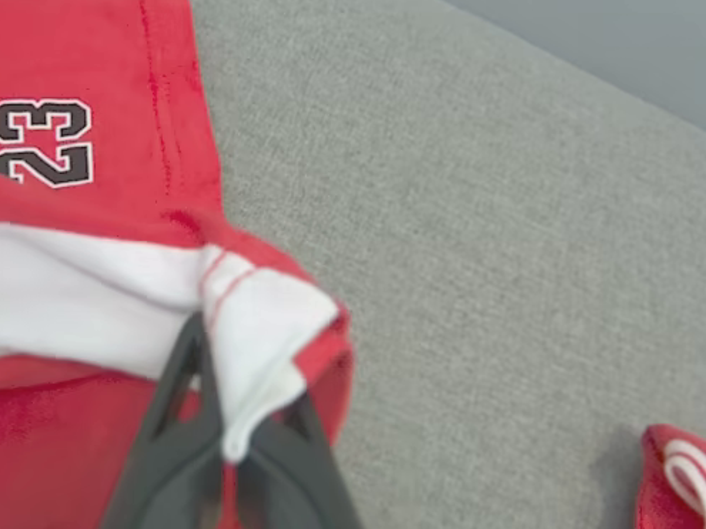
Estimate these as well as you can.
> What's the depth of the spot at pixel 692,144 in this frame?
33.8 cm
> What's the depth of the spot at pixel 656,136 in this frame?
33.0 cm
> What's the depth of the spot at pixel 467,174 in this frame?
27.5 cm
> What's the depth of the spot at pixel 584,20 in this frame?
60.7 cm
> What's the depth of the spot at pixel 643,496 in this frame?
22.4 cm
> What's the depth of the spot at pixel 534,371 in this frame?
24.6 cm
